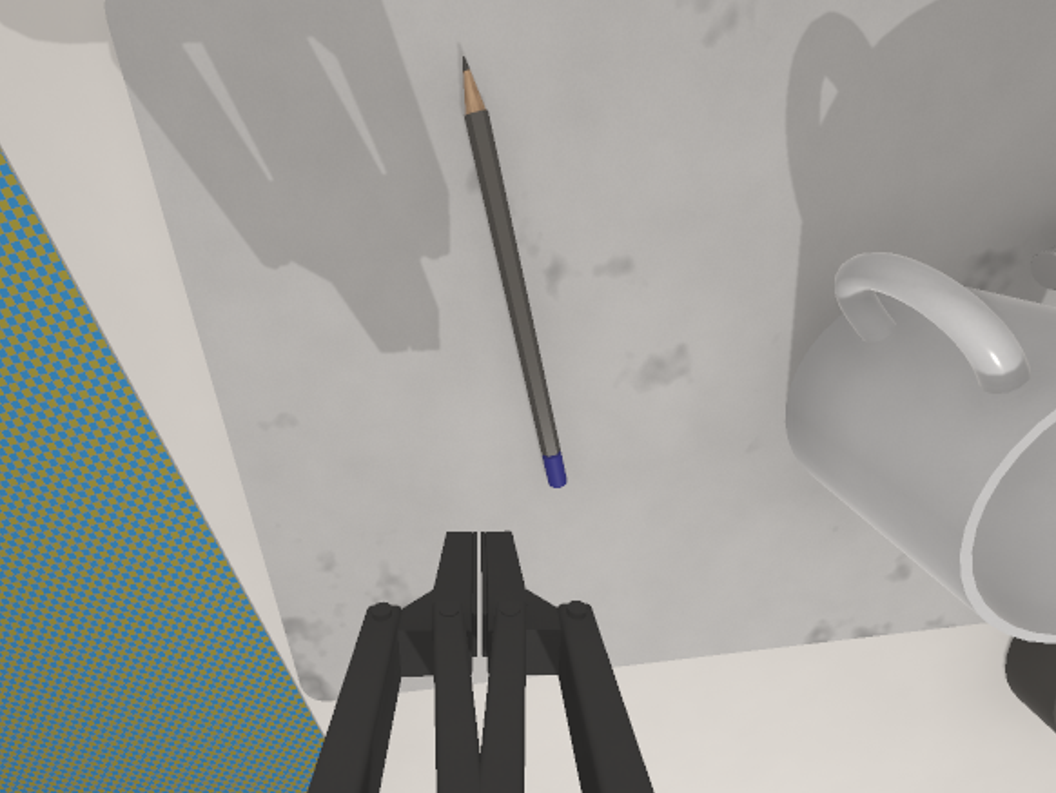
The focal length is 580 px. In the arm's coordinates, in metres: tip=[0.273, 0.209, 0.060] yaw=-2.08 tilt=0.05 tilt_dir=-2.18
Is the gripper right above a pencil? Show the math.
Pencil: pixel (512, 276)
Spot straight below the gripper: (471, 458)
Gap right in the picture ≈ 0.014 m
Gap up in the picture ≈ 0.069 m
Picture right, in the arm's axes = (cos(yaw), sin(yaw)) = (cos(-2.08), sin(-2.08)) = (-0.487, -0.873)
Picture up, in the arm's axes = (-sin(yaw), cos(yaw)) = (0.873, -0.487)
Move = gap right × picture right + gap up × picture up = 0.014 × (-0.487, -0.873) + 0.069 × (0.873, -0.487) = (0.053, -0.046) m
Goal = tip + move = (0.273, 0.209) + (0.053, -0.046) = (0.326, 0.163) m
Distance to move = √(0.053² + (-0.046)²) = 0.070 m
Lined up (within 0.02 m)? 0.070 ≥ 0.02, so no
